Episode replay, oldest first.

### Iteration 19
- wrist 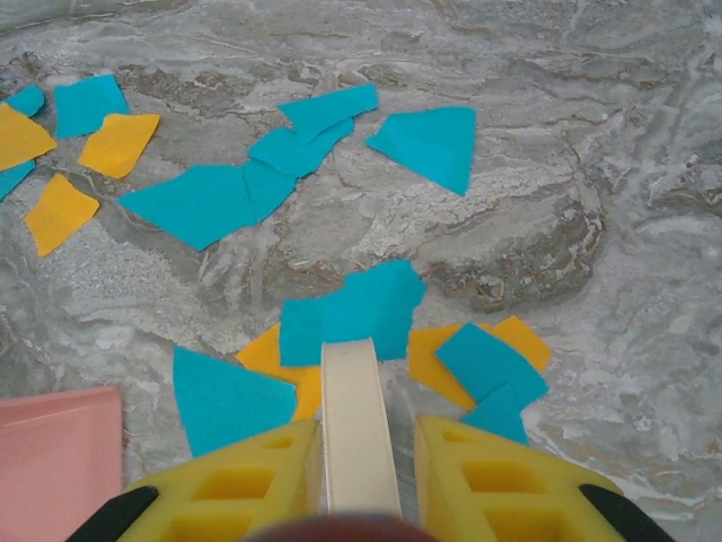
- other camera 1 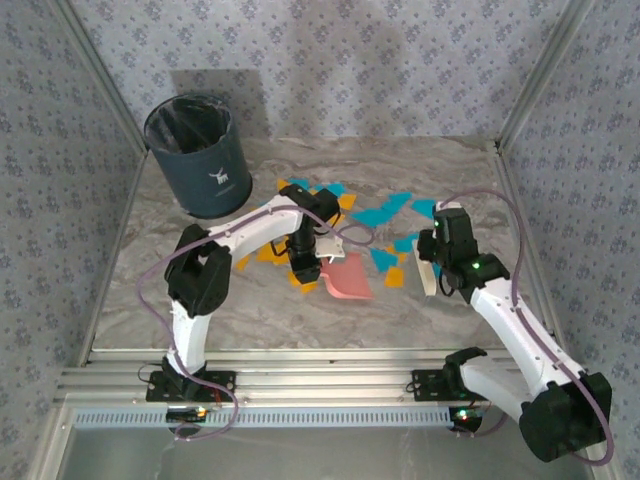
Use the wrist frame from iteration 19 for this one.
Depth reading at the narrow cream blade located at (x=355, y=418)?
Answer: 15.6cm

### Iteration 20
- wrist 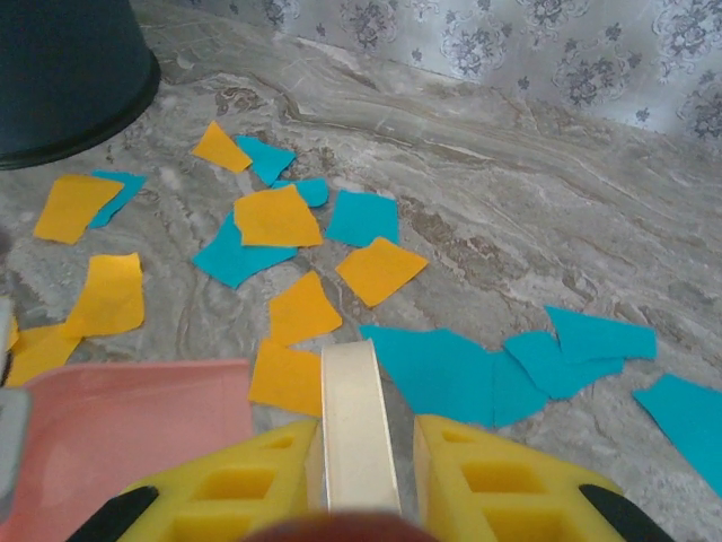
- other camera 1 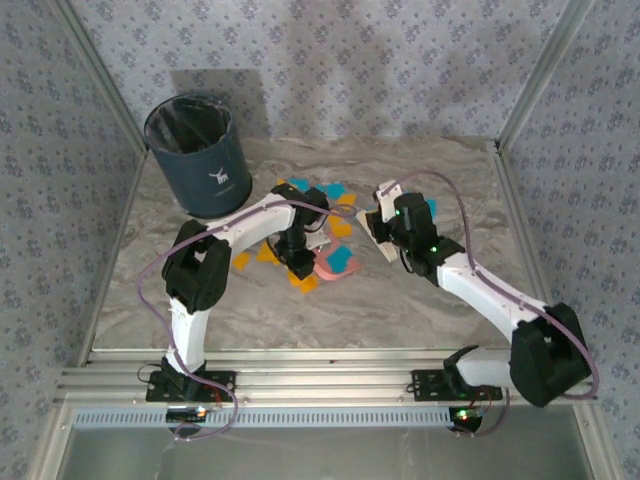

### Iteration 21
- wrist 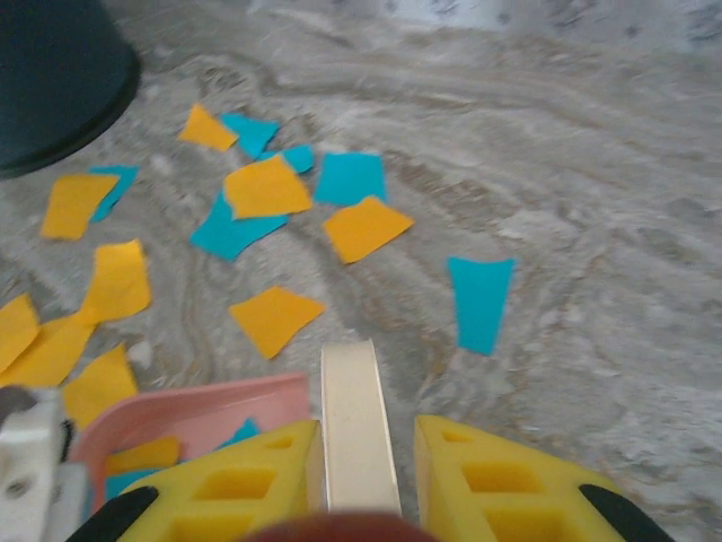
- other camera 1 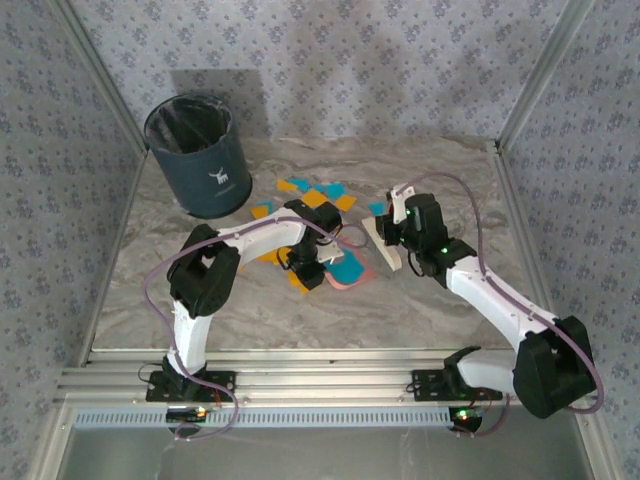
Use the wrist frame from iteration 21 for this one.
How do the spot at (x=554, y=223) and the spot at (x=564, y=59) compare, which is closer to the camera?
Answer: The spot at (x=554, y=223)
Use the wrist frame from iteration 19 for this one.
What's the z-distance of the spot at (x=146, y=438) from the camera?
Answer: 25.1cm
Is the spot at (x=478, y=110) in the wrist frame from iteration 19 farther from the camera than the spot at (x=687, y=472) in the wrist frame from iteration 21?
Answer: Yes
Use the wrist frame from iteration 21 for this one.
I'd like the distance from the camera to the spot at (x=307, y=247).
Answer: 33.0cm
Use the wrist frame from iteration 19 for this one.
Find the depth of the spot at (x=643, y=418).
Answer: 23.8cm
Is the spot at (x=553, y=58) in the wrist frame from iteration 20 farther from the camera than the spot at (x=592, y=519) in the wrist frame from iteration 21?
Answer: Yes
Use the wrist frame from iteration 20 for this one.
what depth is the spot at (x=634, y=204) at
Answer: 37.3cm
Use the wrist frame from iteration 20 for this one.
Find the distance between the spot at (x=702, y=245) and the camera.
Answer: 35.0cm
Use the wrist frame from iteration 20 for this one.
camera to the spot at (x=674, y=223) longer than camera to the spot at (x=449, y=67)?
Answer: No
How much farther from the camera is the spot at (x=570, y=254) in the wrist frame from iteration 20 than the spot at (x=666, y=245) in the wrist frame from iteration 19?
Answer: 6.9cm
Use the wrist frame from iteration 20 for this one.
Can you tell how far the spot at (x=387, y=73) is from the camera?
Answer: 47.5cm
